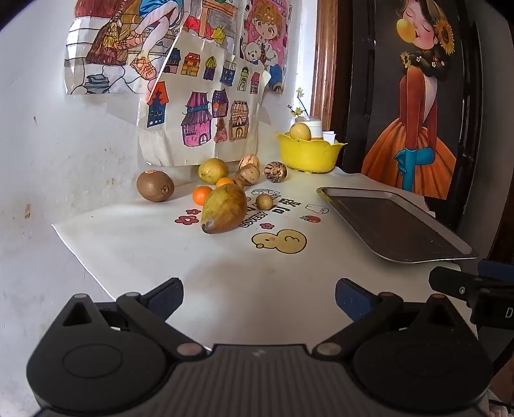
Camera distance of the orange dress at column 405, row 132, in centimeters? Looks like 88.6 cm.
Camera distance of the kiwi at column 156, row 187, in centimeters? Looks like 32.9 cm.
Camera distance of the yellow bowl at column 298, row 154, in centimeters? Looks like 62.4 cm.
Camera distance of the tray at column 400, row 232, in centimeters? Looks like 32.9 cm.
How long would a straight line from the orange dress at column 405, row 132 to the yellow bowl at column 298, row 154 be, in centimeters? About 66.1 cm, straight-line.
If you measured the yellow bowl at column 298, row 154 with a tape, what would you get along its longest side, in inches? About 6.5 in, I think.
